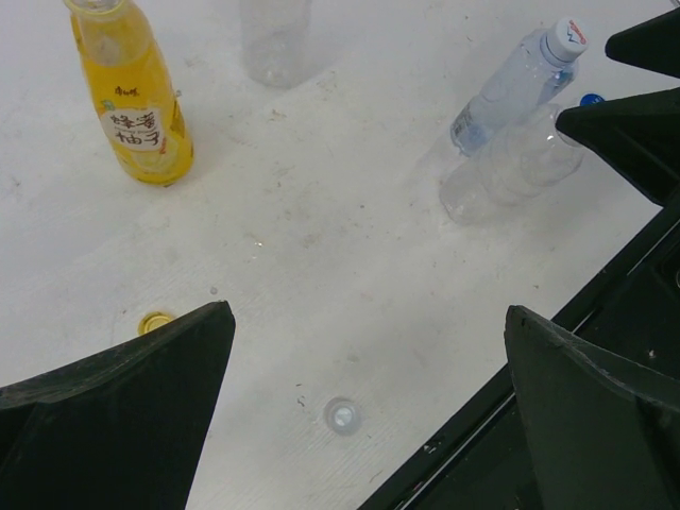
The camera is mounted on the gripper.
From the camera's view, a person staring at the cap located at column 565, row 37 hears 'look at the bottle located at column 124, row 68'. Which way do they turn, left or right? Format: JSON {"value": "left"}
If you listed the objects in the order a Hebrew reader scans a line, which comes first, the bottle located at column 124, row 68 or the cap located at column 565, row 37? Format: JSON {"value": "the cap"}
